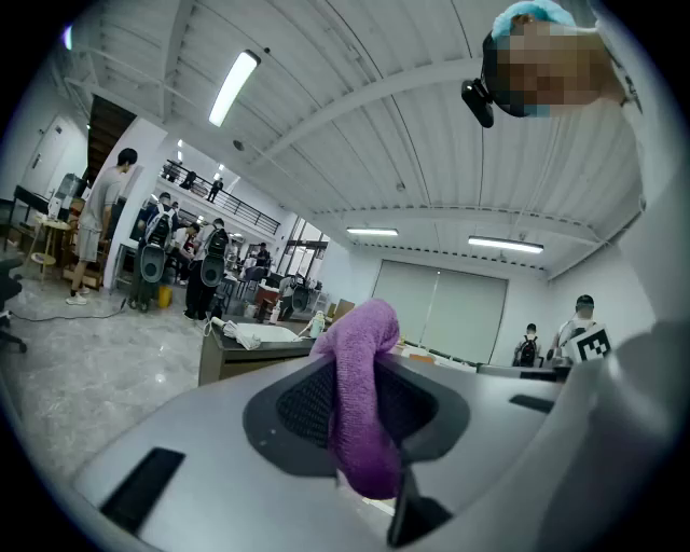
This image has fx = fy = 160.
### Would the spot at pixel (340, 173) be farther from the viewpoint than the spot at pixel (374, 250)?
No

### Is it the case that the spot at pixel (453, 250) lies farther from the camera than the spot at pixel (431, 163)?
Yes

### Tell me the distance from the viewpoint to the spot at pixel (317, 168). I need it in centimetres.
Roughly 231 cm

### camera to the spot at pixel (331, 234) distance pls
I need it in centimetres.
Roughly 463 cm

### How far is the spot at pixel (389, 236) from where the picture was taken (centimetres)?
Roughly 406 cm

